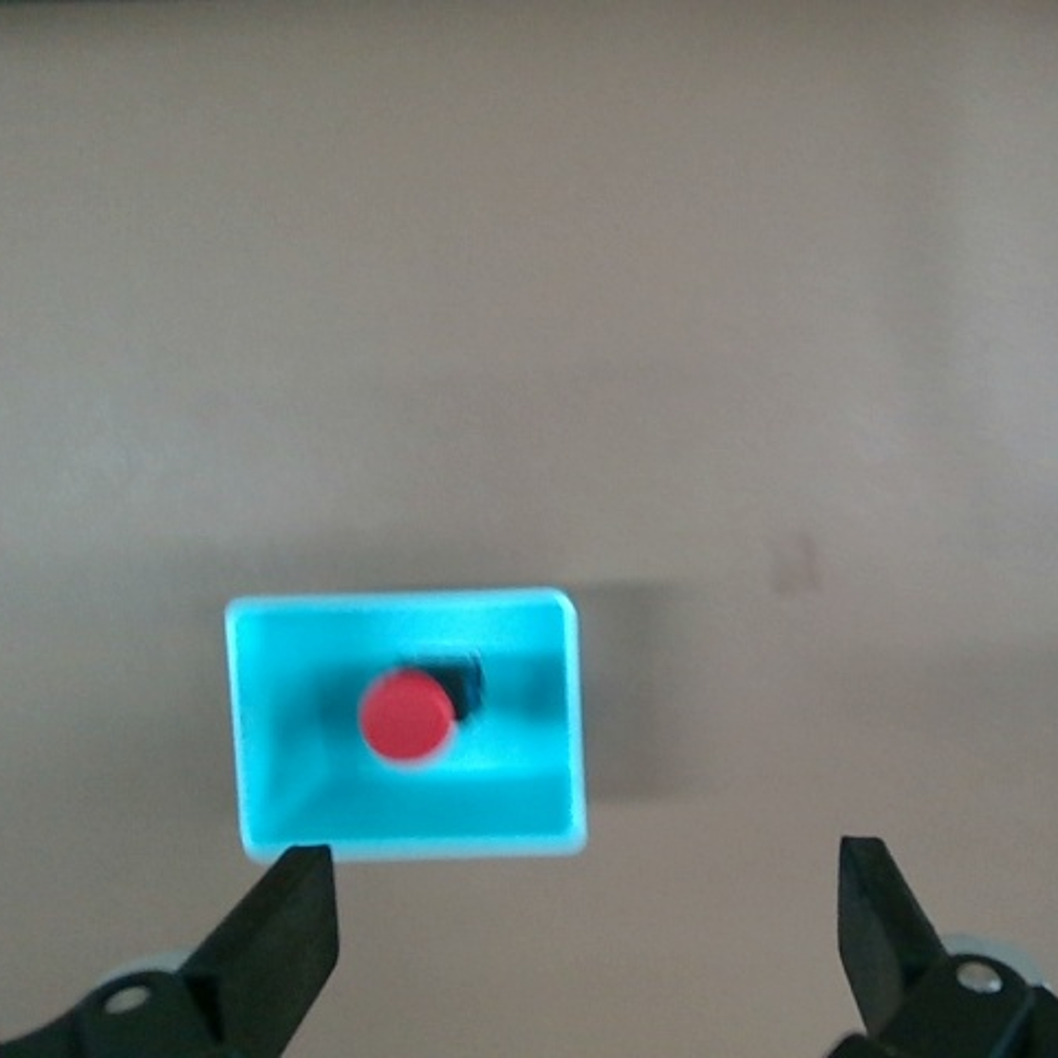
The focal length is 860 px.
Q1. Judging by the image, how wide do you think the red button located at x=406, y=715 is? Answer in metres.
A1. 0.037 metres.

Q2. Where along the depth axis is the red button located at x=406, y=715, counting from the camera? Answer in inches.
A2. 13.6 inches.

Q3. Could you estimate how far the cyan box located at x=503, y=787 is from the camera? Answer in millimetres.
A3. 412 millimetres.

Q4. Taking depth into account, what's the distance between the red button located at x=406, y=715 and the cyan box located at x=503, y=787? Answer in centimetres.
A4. 8.7 centimetres.

